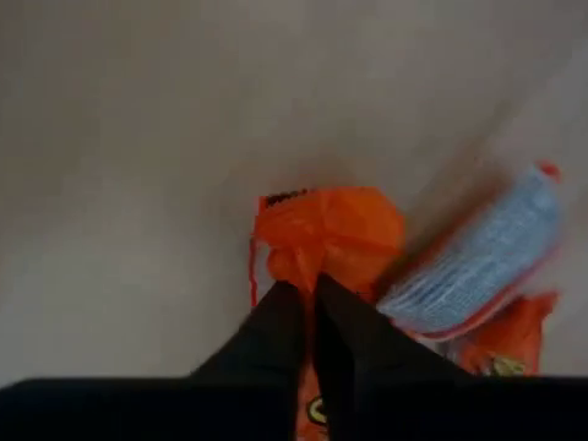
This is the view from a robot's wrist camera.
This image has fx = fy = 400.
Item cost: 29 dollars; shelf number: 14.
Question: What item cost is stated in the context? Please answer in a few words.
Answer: 29 dollars.

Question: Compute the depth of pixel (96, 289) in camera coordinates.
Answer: 4.6 inches

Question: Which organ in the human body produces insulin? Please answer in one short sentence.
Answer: Insulin is produced by the pancreas.

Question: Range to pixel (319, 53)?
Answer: 4.2 inches

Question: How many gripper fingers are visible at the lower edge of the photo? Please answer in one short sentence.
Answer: Two gripper fingers are visible.

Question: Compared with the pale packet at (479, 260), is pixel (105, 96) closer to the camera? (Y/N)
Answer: Y

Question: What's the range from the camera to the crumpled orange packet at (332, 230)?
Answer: 4.1 inches

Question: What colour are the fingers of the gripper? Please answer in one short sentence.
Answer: The fingers of the gripper are black.

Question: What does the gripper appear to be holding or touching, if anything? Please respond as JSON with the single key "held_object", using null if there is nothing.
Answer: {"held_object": "orange packet"}

